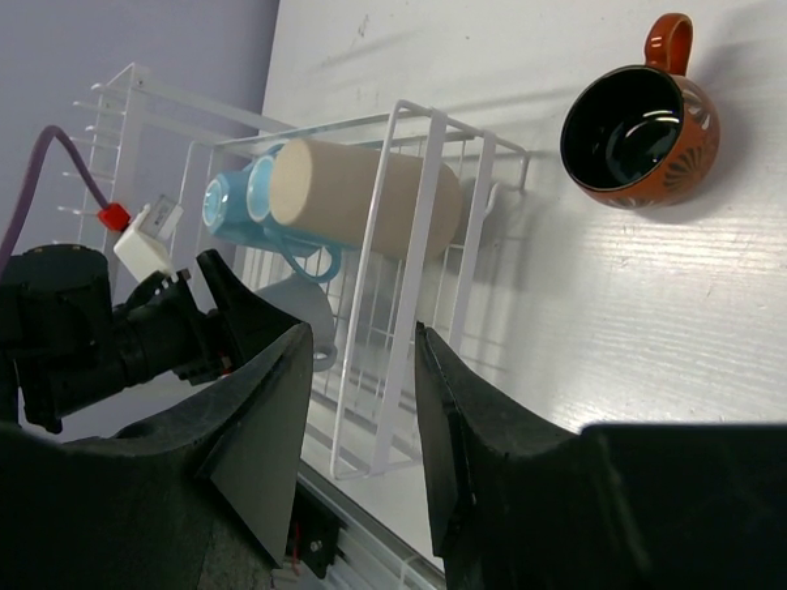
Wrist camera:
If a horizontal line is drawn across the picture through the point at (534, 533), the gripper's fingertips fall above it.
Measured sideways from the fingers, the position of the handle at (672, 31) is 16.5 cm to the right.
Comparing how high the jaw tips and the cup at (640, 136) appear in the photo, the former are lower.
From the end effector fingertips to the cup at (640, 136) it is 26.5 cm.
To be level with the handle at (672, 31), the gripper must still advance 20.1 cm.
